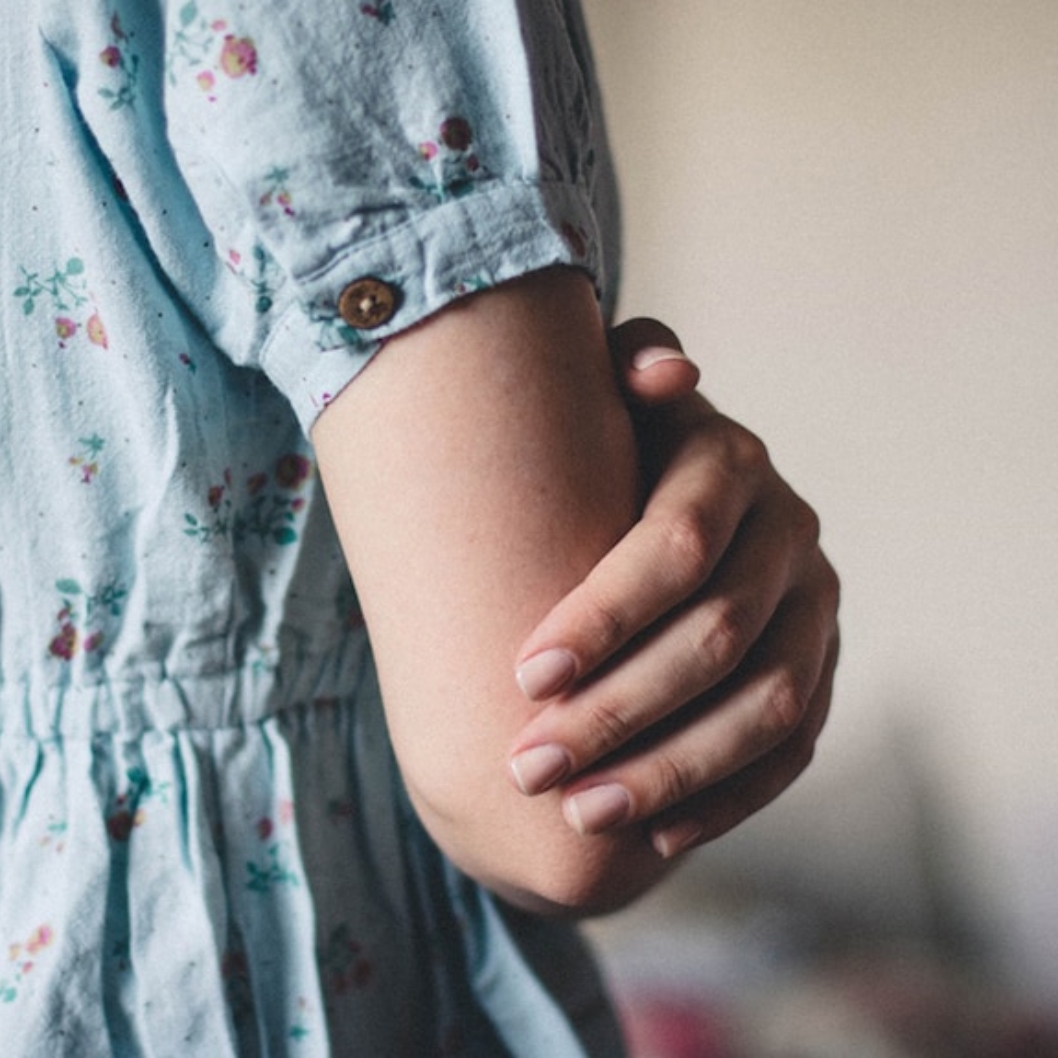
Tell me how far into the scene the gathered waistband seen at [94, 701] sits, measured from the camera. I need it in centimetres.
It's roughly 49.0 cm from the lens.

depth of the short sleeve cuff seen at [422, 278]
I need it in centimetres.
I'd estimate 38.5 cm.

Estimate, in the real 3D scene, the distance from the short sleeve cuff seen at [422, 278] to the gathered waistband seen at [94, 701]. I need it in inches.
I get 7.3 in.

